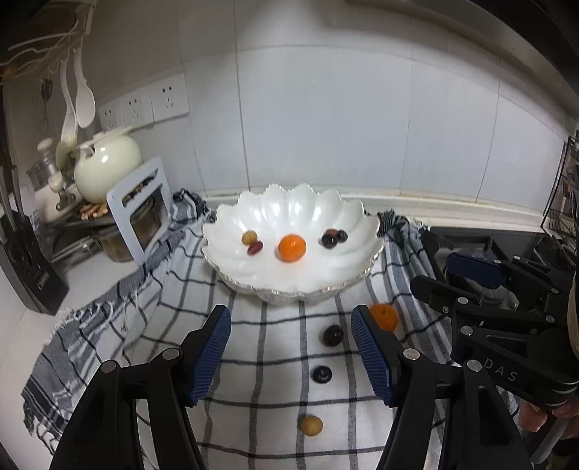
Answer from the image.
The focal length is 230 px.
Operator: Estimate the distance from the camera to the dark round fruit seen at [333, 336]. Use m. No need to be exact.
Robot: About 0.25 m.
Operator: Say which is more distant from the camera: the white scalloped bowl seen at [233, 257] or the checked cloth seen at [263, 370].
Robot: The white scalloped bowl.
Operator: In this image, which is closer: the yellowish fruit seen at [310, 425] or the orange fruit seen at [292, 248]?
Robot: The yellowish fruit.
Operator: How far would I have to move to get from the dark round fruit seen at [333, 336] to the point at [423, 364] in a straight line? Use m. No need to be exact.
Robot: About 0.20 m.
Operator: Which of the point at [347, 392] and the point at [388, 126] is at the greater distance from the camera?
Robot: The point at [388, 126].
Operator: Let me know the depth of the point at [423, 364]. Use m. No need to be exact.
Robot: About 0.06 m.
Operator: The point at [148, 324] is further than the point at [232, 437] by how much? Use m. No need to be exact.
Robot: About 0.11 m.
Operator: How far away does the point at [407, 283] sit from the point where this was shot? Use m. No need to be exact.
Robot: About 0.32 m.
